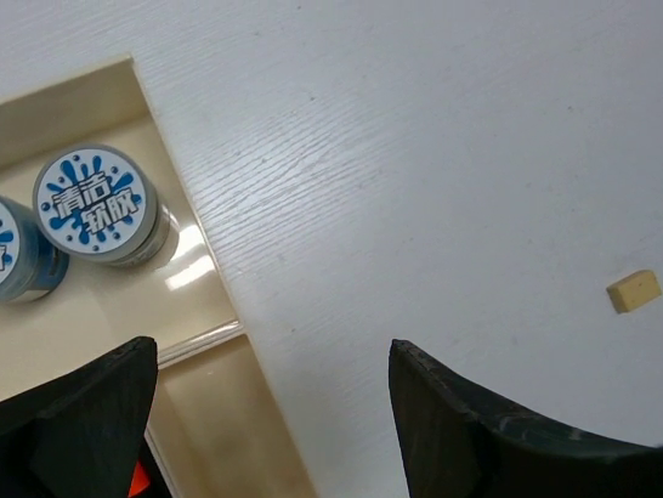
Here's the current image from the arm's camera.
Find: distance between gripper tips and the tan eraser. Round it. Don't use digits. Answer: Thirty-five centimetres
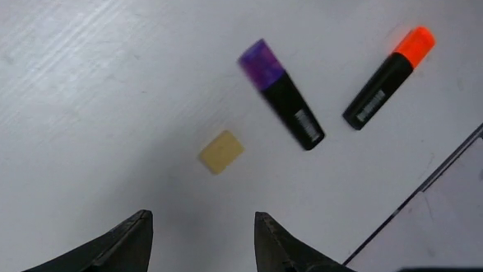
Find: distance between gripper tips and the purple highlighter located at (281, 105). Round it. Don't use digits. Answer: Sixteen centimetres
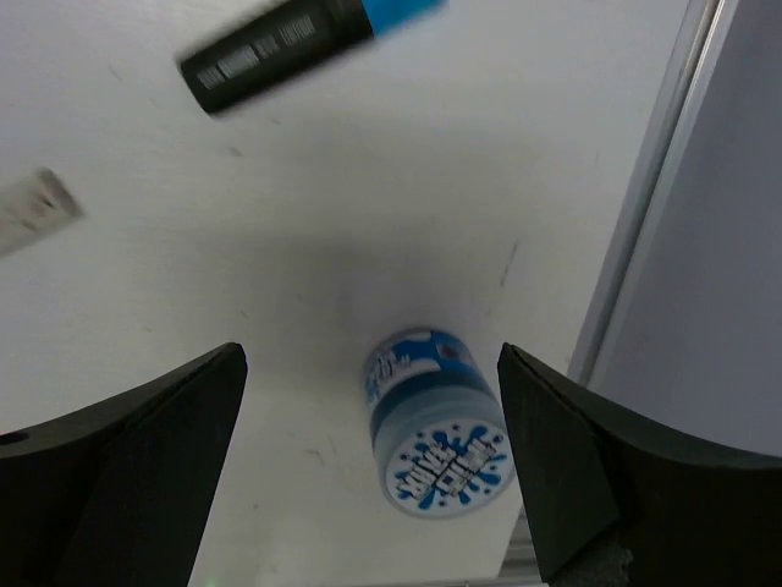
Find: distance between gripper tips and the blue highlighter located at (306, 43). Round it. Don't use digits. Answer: Twelve centimetres
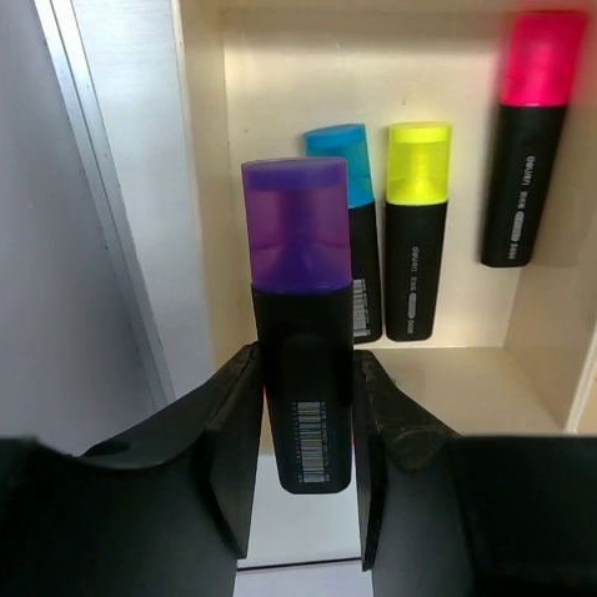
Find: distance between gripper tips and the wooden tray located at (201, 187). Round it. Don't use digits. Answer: Seven centimetres
